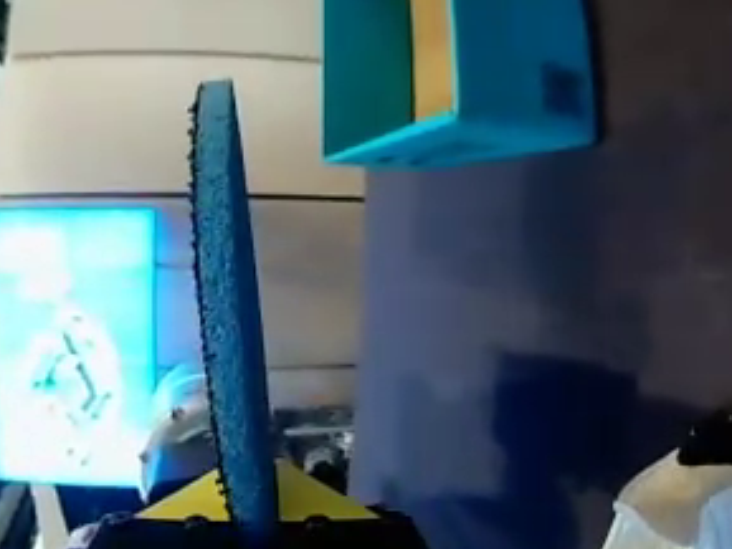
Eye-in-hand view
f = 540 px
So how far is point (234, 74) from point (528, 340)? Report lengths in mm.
approx. 1887 mm
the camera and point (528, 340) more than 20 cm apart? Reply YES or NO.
YES
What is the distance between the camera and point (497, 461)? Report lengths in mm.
approx. 553 mm
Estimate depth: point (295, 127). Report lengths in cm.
approx. 205.7 cm
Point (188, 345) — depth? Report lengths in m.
approx. 1.880 m
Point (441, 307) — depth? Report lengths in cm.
approx. 69.4 cm
